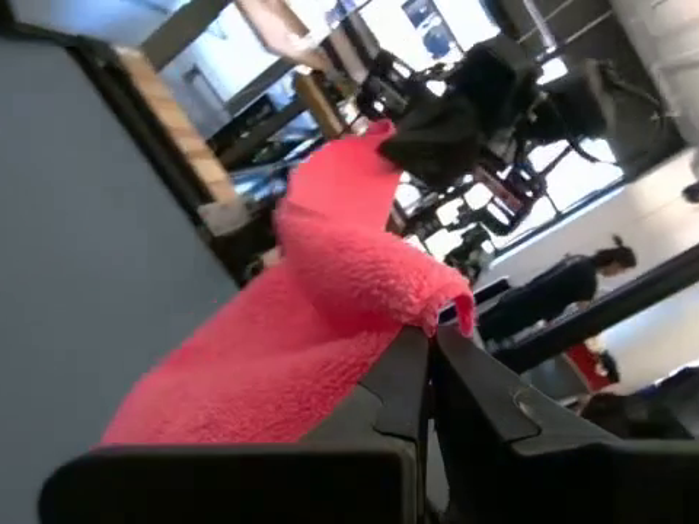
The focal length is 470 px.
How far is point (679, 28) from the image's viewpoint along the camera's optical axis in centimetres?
358.8

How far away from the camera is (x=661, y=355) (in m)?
3.784

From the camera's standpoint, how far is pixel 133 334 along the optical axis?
0.530 meters

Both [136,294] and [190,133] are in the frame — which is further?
[190,133]

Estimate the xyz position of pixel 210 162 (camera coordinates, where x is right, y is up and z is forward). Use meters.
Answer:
(-0.250, 0.181, 0.878)

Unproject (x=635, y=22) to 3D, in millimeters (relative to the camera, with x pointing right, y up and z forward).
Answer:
(2553, 2140, 4015)

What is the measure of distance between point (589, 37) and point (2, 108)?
480.7 cm

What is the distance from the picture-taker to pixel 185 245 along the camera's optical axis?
69.9cm

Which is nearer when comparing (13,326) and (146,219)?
(13,326)

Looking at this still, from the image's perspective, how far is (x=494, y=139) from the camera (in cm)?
35.9

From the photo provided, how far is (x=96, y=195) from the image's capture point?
609 millimetres

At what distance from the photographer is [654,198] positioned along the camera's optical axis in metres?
3.925

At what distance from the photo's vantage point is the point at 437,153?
34.8 cm

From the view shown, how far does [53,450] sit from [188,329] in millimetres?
217

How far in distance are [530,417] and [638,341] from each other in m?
4.569

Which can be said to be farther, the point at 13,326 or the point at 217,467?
the point at 13,326

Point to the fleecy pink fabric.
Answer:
(337,335)

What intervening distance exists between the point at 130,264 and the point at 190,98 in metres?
2.321
